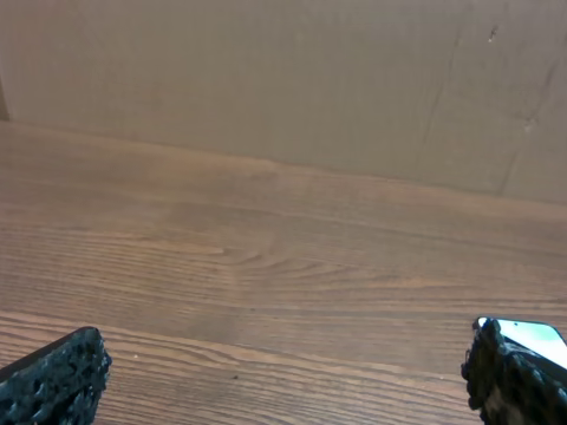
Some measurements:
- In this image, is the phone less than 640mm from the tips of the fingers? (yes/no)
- Yes.
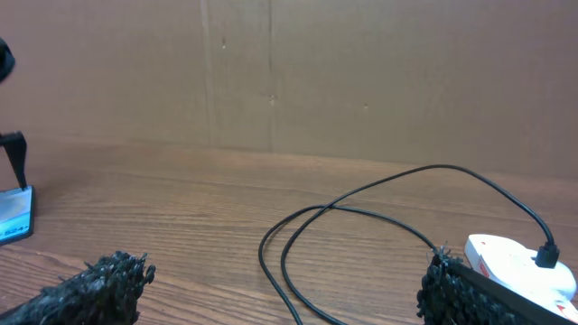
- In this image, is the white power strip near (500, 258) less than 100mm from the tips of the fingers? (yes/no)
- No.
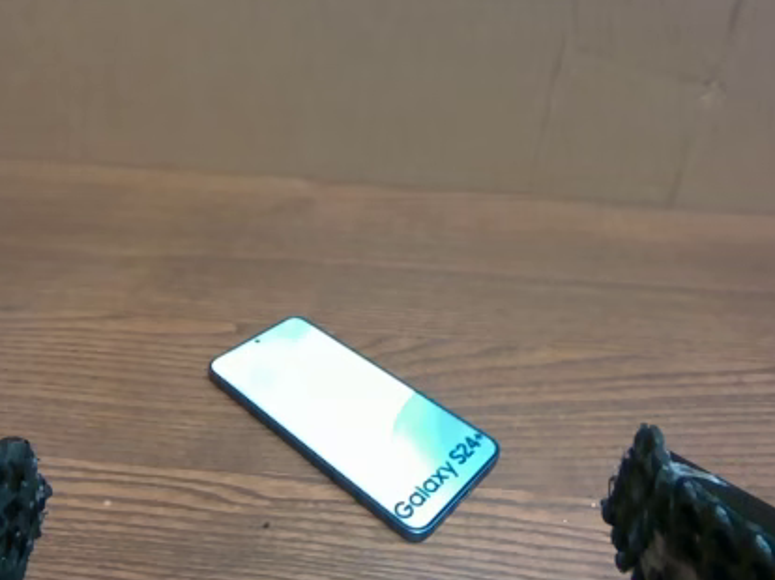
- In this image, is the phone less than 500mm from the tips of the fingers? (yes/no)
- Yes.
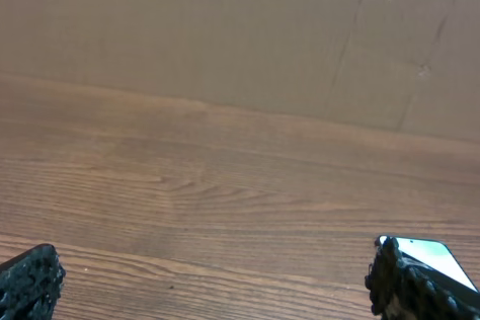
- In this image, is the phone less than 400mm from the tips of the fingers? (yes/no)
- Yes.
